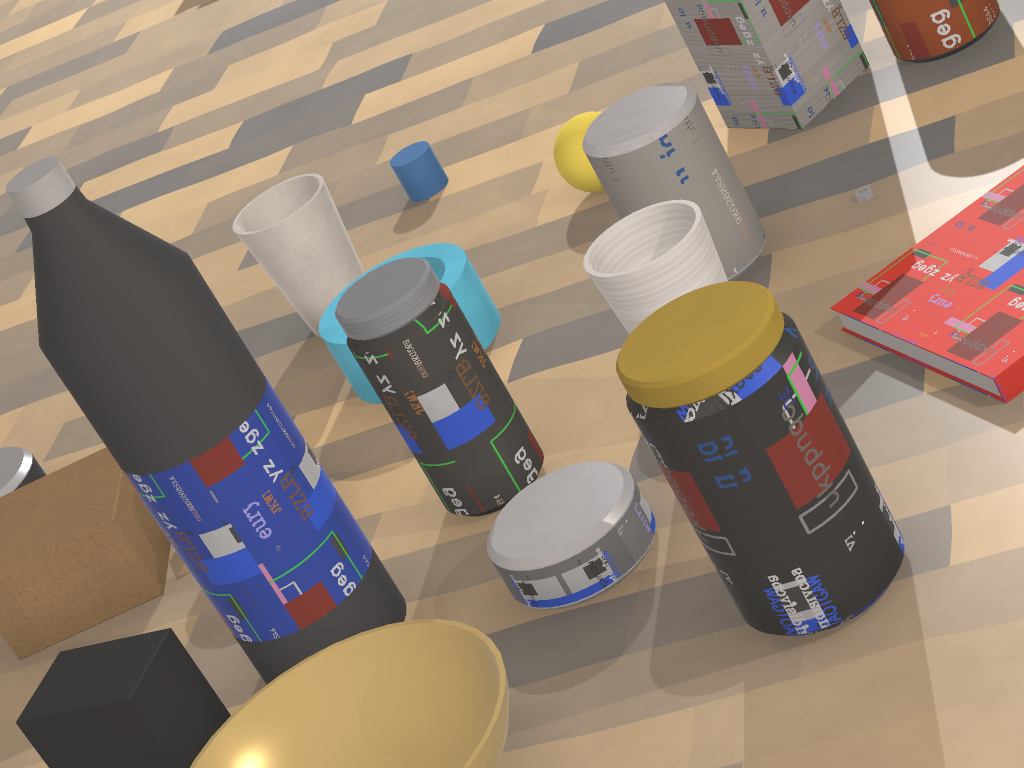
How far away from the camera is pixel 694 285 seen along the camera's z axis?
4.318 ft

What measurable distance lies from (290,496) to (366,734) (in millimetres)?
130

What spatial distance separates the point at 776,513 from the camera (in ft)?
3.697

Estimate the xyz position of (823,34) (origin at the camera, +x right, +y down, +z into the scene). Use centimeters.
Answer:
(20.1, -22.6, 162.1)

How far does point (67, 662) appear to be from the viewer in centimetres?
134.2

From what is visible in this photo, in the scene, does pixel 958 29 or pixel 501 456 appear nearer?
pixel 501 456

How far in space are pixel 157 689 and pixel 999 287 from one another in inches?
19.11

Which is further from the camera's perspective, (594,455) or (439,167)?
(439,167)

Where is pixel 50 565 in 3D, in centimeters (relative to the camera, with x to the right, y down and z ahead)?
(-27.4, 10.8, 149.3)

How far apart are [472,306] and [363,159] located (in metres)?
0.409

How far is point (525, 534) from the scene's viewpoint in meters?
1.293

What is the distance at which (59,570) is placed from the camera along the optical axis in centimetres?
149.5

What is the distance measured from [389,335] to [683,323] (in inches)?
9.85

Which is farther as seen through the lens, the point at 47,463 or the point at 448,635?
the point at 47,463

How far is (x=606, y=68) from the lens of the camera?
186.4 centimetres

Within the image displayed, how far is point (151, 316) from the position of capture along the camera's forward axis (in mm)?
1230

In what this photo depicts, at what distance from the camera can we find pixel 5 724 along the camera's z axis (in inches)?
57.71
